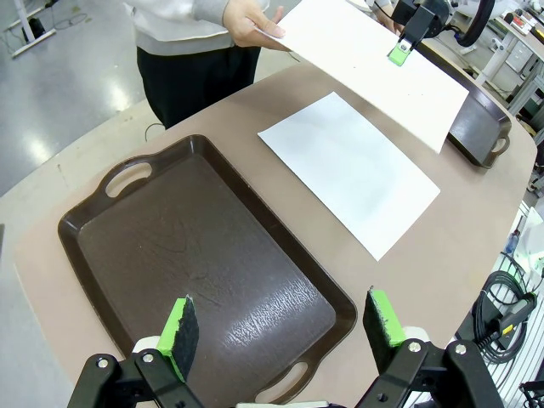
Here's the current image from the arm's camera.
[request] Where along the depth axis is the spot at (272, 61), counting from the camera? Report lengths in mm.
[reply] About 1986 mm
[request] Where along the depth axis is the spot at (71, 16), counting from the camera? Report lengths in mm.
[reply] About 2185 mm
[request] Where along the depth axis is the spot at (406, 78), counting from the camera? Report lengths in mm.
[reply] About 397 mm
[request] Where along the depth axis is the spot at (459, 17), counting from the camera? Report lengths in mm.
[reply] About 3029 mm
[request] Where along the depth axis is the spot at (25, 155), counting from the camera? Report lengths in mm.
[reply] About 1470 mm
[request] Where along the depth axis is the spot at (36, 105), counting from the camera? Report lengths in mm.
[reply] About 1650 mm
